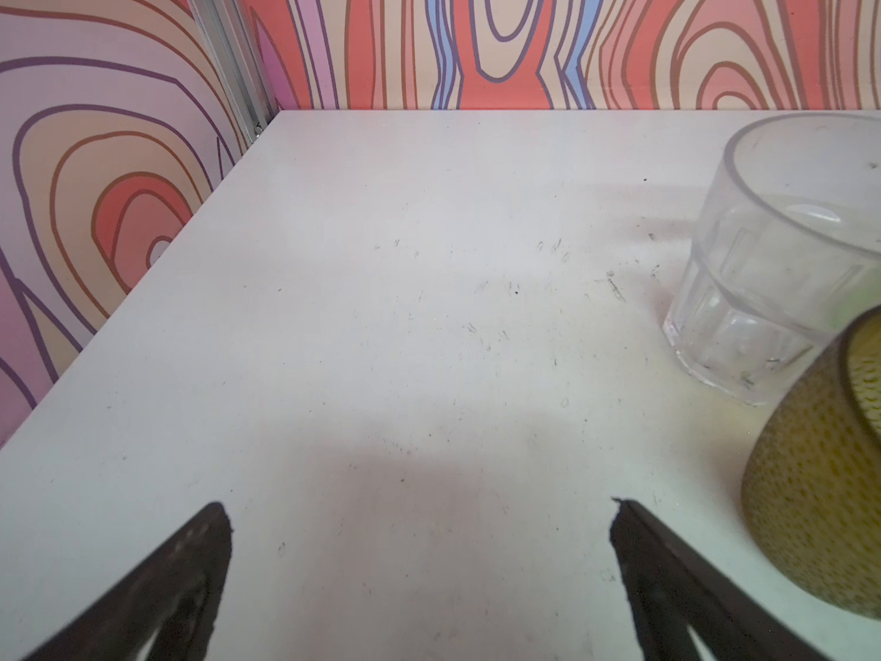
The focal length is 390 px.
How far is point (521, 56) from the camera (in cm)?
37.8
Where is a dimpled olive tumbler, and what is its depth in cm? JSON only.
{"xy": [860, 486], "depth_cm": 9.6}
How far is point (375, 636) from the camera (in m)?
0.14
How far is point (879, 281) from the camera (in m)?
0.11
